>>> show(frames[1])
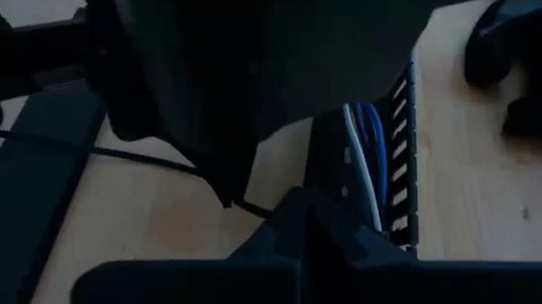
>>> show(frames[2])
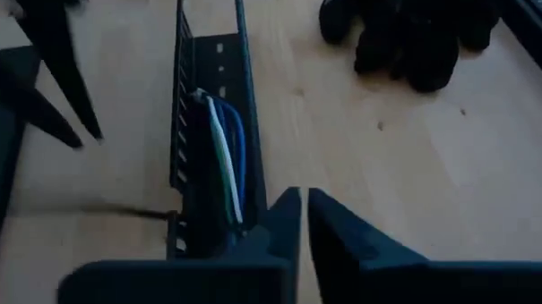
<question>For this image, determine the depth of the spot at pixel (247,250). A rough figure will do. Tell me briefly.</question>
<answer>Roughly 6 cm.</answer>
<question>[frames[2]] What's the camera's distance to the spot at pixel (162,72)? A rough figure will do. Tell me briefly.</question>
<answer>25 cm, roughly.</answer>
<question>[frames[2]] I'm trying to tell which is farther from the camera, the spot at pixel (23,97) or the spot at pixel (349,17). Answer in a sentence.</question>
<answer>The spot at pixel (349,17) is farther.</answer>
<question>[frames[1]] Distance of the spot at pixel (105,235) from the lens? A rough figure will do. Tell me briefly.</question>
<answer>17 cm, roughly.</answer>
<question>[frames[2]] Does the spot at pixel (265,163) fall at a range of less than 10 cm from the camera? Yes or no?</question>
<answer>No.</answer>
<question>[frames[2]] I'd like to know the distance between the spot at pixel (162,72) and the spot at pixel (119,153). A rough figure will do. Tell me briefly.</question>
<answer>Around 8 cm, point to point.</answer>
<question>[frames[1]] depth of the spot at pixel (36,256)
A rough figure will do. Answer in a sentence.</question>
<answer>It's roughly 16 cm from the lens.</answer>
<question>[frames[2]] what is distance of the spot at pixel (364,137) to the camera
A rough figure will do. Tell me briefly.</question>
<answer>Close to 22 cm.</answer>
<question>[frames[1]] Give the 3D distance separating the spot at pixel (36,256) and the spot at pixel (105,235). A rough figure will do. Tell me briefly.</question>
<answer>Close to 4 cm.</answer>
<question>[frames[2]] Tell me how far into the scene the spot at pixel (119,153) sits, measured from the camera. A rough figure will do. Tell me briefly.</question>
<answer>Somewhere near 22 cm.</answer>
